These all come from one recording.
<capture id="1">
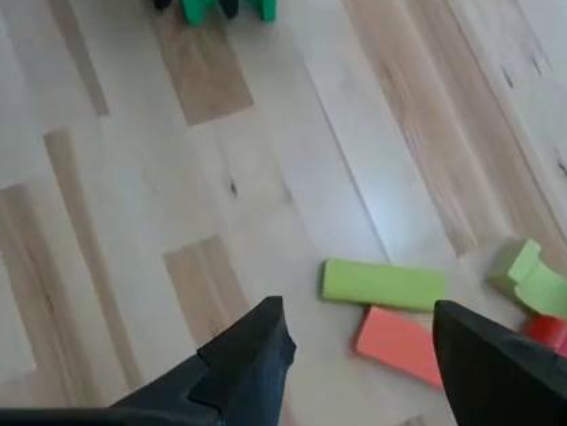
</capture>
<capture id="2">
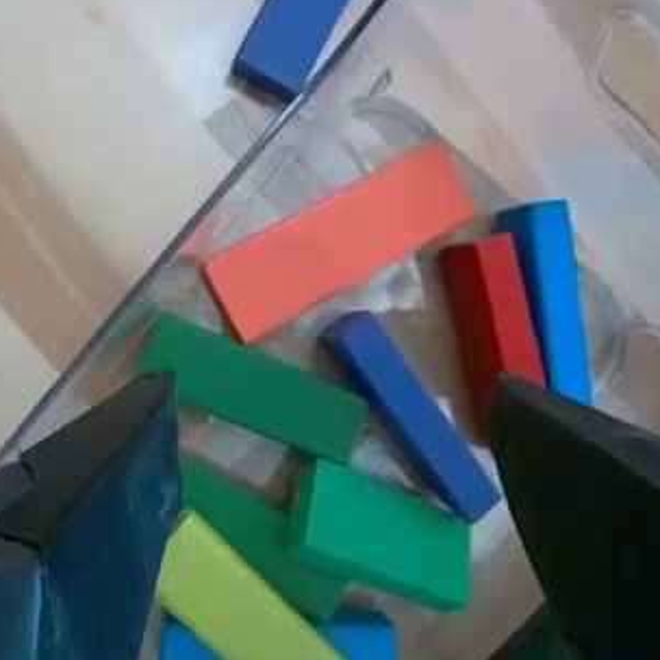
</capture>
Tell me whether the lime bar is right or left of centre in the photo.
left
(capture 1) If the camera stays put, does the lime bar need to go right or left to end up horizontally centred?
left
